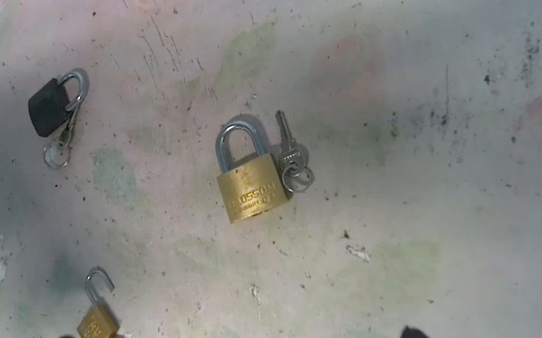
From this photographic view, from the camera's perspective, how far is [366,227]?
0.200 m

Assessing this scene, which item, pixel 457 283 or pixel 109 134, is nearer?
pixel 457 283

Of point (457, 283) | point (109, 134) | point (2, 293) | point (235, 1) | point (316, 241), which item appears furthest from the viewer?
point (2, 293)

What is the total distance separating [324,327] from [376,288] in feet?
0.106

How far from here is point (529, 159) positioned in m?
0.181

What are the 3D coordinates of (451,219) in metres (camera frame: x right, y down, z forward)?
(0.083, 0.021, 0.188)

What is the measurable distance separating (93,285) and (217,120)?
13.4 cm

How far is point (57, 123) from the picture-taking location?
26.2 centimetres

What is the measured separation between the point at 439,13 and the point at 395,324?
145 mm

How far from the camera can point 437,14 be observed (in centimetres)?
19.6

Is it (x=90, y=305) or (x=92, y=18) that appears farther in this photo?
(x=92, y=18)

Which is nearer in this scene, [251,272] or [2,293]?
[251,272]

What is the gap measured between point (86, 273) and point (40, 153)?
0.096 metres

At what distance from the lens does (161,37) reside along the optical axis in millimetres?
250

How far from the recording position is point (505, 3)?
0.615 ft

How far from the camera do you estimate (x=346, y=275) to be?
0.201 m

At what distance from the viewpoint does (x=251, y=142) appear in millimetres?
223

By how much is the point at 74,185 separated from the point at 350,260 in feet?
0.636

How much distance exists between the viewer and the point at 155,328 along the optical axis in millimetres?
233

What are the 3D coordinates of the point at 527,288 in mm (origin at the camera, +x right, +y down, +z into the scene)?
(108, 47, 178)

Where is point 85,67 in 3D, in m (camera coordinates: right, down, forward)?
(-0.141, -0.072, 0.269)

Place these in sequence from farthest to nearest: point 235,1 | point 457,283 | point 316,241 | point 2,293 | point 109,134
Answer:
point 2,293 > point 109,134 > point 235,1 > point 316,241 > point 457,283

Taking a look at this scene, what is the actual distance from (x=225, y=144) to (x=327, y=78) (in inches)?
2.73
